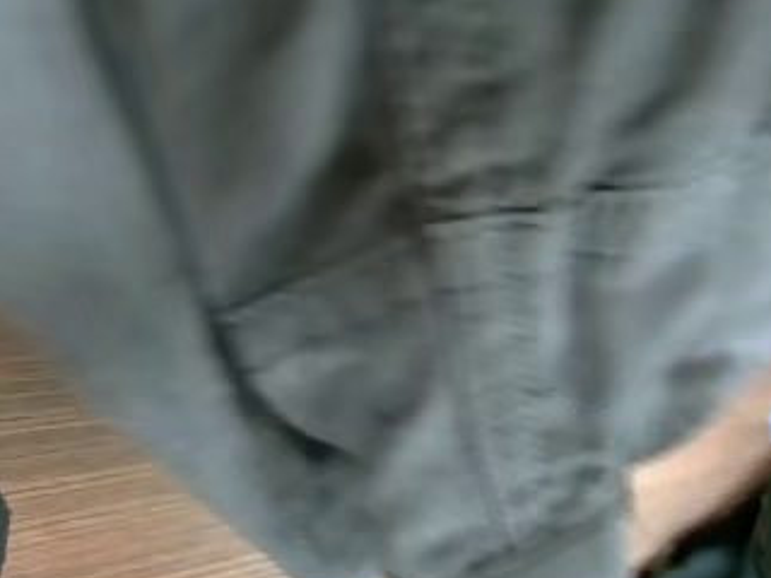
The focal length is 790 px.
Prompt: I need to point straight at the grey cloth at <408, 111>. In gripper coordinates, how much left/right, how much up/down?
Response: Right 0.5cm / up 3.5cm.

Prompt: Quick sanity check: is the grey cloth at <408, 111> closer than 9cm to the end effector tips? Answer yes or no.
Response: Yes.

